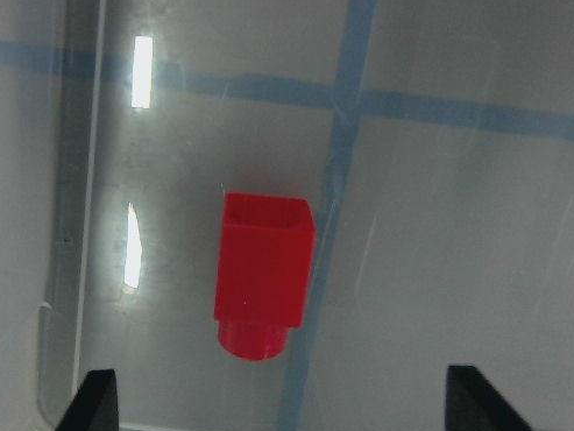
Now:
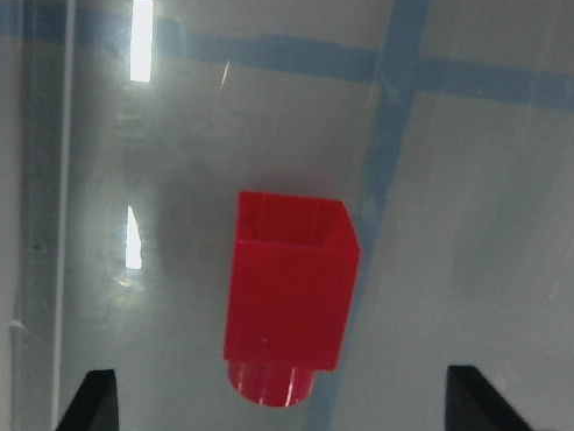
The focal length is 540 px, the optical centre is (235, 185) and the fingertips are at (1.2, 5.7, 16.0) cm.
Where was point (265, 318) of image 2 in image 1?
[246, 285]
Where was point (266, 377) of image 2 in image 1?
[247, 334]
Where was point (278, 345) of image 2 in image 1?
[256, 306]
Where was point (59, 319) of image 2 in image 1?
[82, 300]
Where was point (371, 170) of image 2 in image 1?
[330, 177]
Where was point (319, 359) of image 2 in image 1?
[288, 317]
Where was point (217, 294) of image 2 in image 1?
[209, 276]
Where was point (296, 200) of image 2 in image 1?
[270, 200]
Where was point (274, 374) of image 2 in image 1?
[253, 331]
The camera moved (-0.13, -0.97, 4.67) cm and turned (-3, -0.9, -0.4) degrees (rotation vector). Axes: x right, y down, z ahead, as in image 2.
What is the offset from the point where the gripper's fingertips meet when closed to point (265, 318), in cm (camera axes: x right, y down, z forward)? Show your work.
Match in image 1: (246, 285)
Lens distortion: small
Without the rotation = (246, 285) rotated by (3, 0.9, 0.4) degrees = (254, 256)
Parallax in y = 256 - 318 = -62 px
Pixels from centre = 256 - 185 = 71 px
Depth = (focal length * move down - pixels from centre * move ahead) / parallax = (540 * (-0.97) - 71 * 4.67) / (-62) = (-523.8 - 331.57) / (-62) = -855.37 / (-62) = 13.8 cm
Right of the camera = (x - centre x) * depth / focal length = (265 - 235) * 13.8 / 540 = 0.8 cm
Down from the camera = (y - centre y) * depth / focal length = (318 - 185) * 13.8 / 540 = 3.4 cm
From the fingertips = (right, down, depth) - fingertips = (0.8, 3.4, 13.8) - (1.2, 5.7, 16.0) = (-0.4, -2.3, -2.2) cm
If I closed now, would that point be between the fingertips? no
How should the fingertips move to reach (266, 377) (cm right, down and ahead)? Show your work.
Match in image 1: (247, 334)
Lens distortion: small
Without the rotation = (247, 334) rotated by (3, 0.9, 0.4) degrees = (254, 304)
Parallax in y = 304 - 377 = -73 px
Pixels from centre = 304 - 185 = 119 px
Depth = (focal length * move down - pixels from centre * move ahead) / parallax = (540 * (-0.97) - 119 * 4.67) / (-73) = (-523.8 - 555.73) / (-73) = -1079.53 / (-73) = 14.8 cm
Right of the camera = (x - centre x) * depth / focal length = (266 - 235) * 14.8 / 540 = 0.8 cm
Down from the camera = (y - centre y) * depth / focal length = (377 - 185) * 14.8 / 540 = 5.3 cm
From the fingertips = (right, down, depth) - fingertips = (0.8, 5.3, 14.8) - (1.2, 5.7, 16.0) = (-0.4, -0.4, -1.2) cm
If I closed now, would that point be between the fingertips? yes
